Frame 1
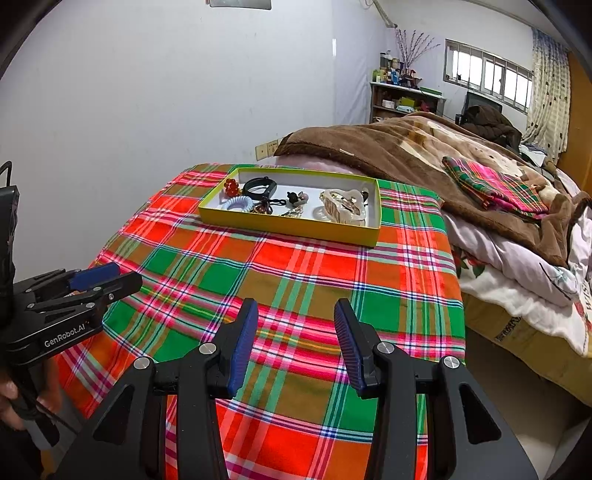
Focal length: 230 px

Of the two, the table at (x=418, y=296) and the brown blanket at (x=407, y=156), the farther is the brown blanket.
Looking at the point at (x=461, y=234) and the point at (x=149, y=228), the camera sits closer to the point at (x=149, y=228).
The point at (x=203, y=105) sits 83.6 cm from the camera.
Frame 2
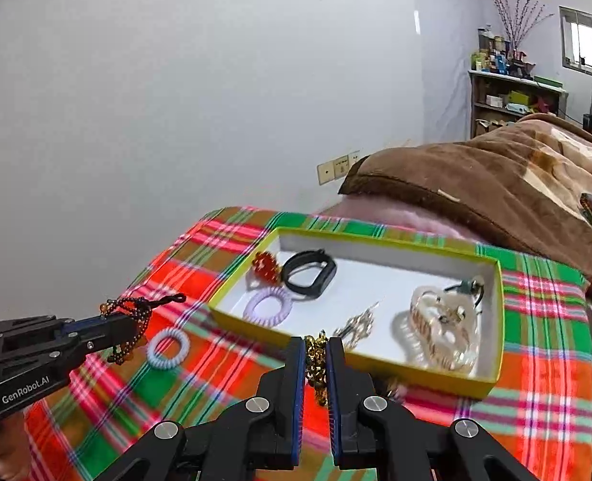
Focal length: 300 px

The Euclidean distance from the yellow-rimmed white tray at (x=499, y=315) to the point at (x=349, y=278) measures 16.7 cm.
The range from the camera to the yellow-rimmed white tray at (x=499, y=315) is 21.0 cm.
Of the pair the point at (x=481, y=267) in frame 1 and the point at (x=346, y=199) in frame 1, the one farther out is the point at (x=481, y=267) in frame 1.
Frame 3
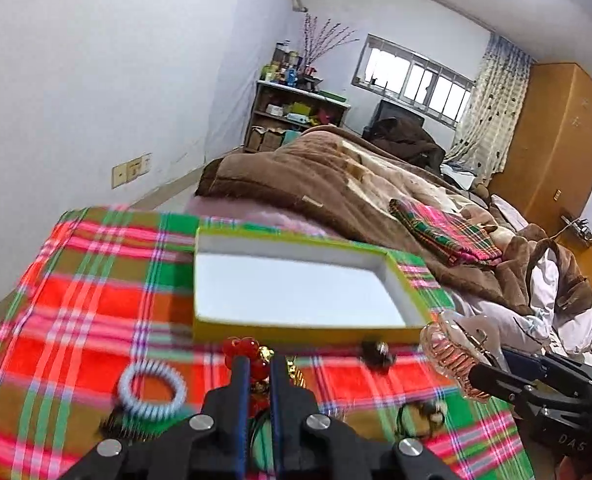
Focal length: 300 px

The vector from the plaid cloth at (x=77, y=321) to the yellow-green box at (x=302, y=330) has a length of 20.9 cm.
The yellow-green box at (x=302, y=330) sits 26.2 cm from the camera.
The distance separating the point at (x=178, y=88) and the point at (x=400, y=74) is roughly 200.6 cm.
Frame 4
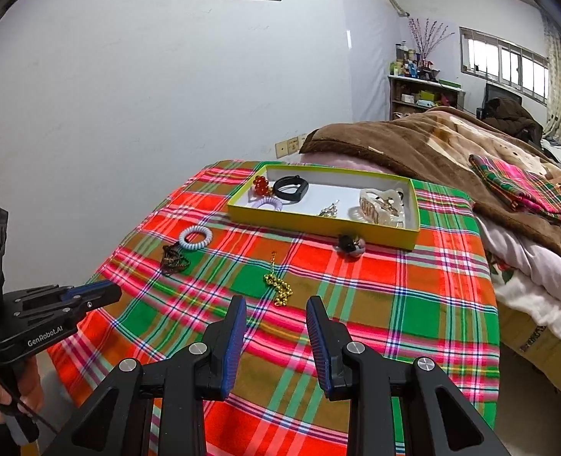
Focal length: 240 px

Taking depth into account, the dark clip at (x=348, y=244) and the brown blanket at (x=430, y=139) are 59.7 cm apart.
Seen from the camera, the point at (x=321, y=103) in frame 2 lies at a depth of 110.0 cm.
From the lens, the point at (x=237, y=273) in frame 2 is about 32.8 cm away.
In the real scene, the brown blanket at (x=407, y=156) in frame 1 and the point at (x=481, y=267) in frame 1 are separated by 38.9 cm, point to point.
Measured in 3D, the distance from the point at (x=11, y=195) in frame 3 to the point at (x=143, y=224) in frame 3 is 58.1 cm.
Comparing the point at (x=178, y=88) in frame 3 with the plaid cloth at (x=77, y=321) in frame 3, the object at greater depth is the point at (x=178, y=88) in frame 3.
